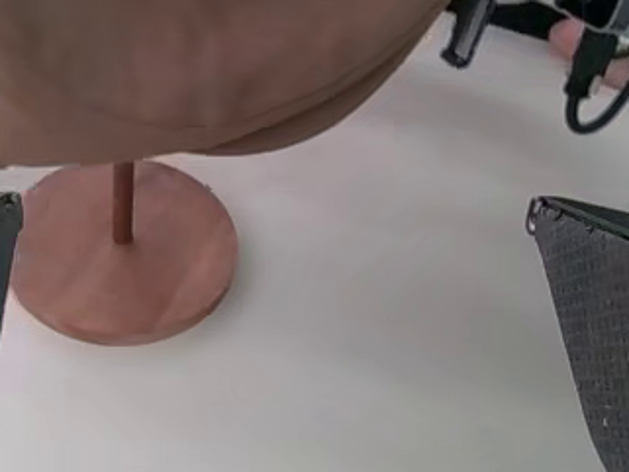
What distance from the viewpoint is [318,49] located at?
0.27 meters

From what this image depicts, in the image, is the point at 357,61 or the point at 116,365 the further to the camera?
the point at 116,365

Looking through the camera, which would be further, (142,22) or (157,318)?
(157,318)

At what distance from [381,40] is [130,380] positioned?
23.2 centimetres

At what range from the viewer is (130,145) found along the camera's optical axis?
0.877 ft

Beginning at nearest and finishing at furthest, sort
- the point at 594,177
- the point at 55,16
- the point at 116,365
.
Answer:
1. the point at 55,16
2. the point at 116,365
3. the point at 594,177

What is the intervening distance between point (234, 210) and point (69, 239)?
0.361 ft

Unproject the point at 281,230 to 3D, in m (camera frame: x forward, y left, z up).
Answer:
(0.500, 0.022, 0.004)

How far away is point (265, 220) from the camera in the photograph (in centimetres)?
50.2

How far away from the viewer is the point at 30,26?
0.821ft

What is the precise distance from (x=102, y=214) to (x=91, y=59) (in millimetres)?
216

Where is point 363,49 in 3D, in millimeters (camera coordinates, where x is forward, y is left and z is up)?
(272, -17, 66)

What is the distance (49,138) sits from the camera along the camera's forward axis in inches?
10.38

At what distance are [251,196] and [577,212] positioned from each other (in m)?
0.42

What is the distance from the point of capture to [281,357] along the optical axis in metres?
0.44

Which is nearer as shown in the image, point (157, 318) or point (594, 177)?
point (157, 318)

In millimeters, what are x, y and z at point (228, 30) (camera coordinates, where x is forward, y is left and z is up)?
(265, 30, 73)

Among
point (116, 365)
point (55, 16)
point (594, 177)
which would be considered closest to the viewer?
point (55, 16)

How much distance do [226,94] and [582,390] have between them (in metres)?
0.19

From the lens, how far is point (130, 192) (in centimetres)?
42.3

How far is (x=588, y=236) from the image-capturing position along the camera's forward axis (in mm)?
96

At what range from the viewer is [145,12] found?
0.26 meters
